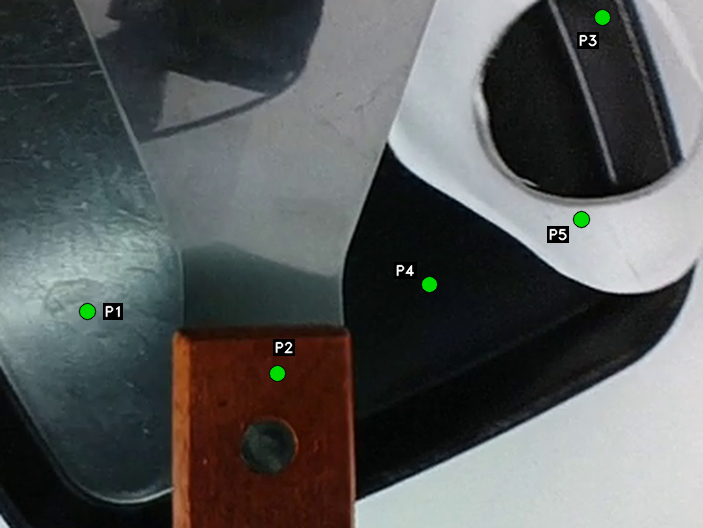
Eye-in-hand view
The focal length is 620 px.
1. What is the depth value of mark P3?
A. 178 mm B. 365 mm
A
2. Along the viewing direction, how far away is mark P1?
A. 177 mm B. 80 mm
A
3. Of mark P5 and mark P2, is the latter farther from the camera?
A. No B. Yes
A
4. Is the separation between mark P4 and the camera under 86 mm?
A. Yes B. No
B
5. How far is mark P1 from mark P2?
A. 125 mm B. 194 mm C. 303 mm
A
